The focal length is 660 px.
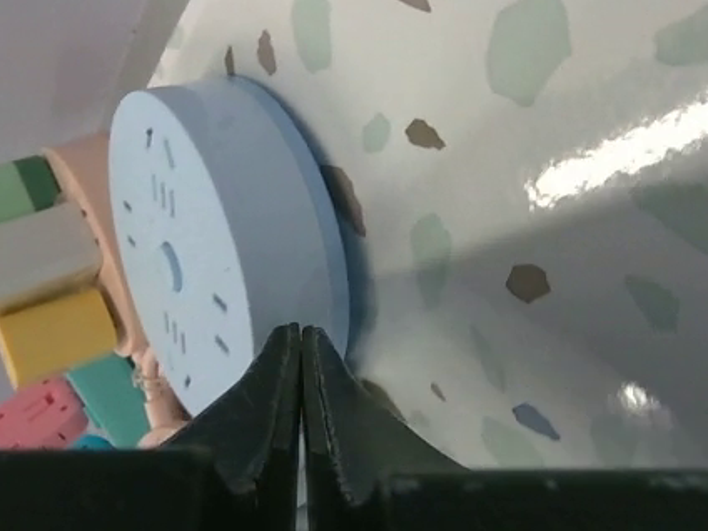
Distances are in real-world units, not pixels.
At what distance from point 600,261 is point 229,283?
0.080m

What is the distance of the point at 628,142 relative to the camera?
0.099 meters

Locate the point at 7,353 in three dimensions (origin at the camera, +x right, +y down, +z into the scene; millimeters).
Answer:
(-135, 34, 245)

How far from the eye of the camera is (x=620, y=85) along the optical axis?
9.6 centimetres

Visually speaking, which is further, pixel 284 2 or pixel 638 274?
pixel 284 2

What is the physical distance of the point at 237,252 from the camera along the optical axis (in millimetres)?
143

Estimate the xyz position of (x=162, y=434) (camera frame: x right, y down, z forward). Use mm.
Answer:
(-97, 86, 327)

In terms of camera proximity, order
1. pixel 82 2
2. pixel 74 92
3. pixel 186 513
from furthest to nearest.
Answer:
pixel 74 92, pixel 82 2, pixel 186 513

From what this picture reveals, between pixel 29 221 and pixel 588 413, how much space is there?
0.213 meters

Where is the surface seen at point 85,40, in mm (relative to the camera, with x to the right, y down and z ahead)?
(-102, -86, 242)

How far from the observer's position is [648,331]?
0.108 meters

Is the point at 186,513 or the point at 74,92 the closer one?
the point at 186,513

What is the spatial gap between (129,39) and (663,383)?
8.67 inches

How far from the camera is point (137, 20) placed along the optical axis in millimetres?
235

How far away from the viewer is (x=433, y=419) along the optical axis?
0.165m

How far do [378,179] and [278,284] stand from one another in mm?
33

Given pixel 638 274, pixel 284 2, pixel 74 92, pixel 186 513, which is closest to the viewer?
pixel 186 513

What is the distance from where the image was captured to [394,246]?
0.496 feet

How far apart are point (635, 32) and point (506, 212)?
0.039 m

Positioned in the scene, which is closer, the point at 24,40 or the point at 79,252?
the point at 24,40

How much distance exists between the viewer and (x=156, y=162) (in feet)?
0.559

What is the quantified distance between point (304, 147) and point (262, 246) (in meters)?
0.028

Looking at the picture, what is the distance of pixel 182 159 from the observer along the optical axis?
15.4cm
